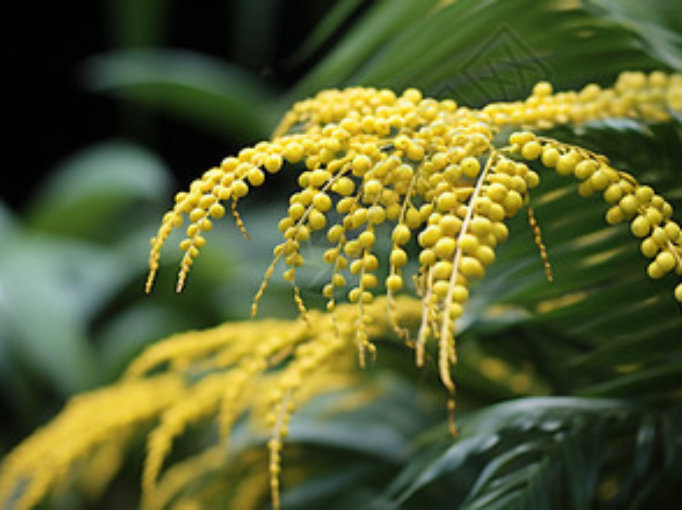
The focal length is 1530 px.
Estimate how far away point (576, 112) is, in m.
0.596
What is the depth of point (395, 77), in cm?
66.7
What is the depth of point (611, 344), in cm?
66.0
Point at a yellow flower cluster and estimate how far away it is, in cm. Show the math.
Location: (444, 198)
Edges: (165, 216), (653, 193)
Size in the image = sqrt((653 - 165)**2 + (216 - 193)**2) = 489 px
Physical size ~ 16.6 cm
Distance = focal length * physical size / size in the image = 1530 * 16.6 / 489 = 51.9 cm
